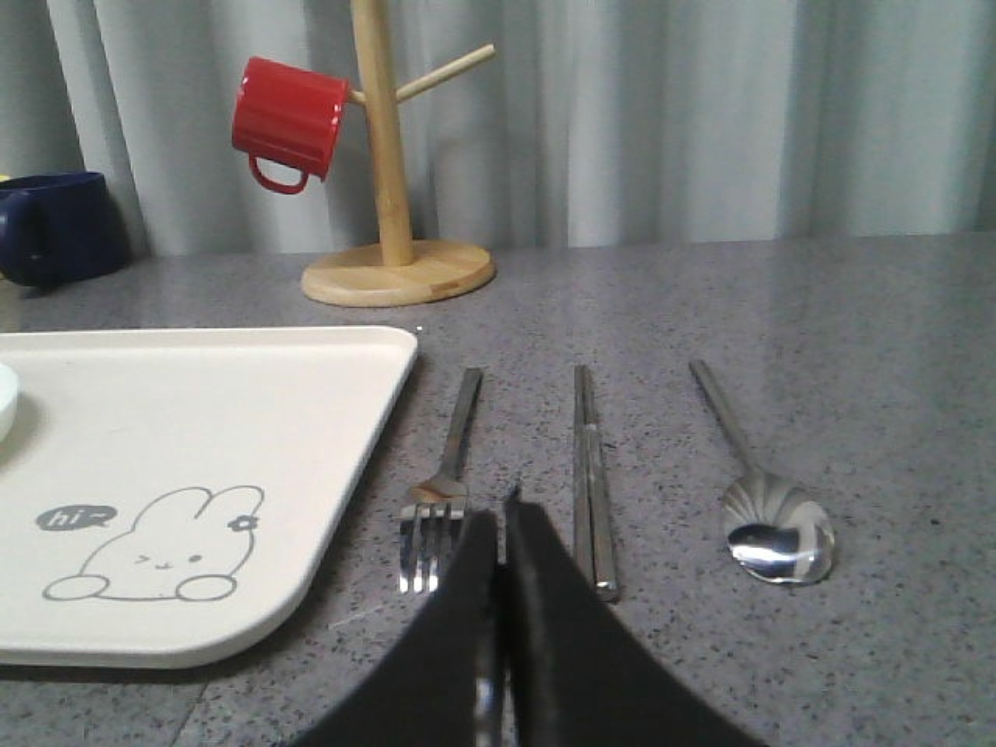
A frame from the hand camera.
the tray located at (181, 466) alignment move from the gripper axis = left 144 millimetres / down 96 millimetres
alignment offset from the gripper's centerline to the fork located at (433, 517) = left 25 millimetres / down 77 millimetres
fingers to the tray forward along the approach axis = 207 millimetres
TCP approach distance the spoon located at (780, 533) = 130 millimetres
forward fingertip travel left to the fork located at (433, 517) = 134 millimetres
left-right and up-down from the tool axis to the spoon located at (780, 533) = right 95 millimetres / down 79 millimetres
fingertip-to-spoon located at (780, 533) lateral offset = right 95 millimetres
